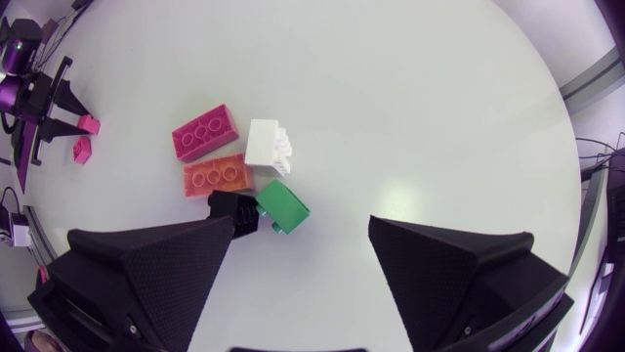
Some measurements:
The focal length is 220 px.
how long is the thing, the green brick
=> 1.2 in
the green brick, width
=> 0.8 in
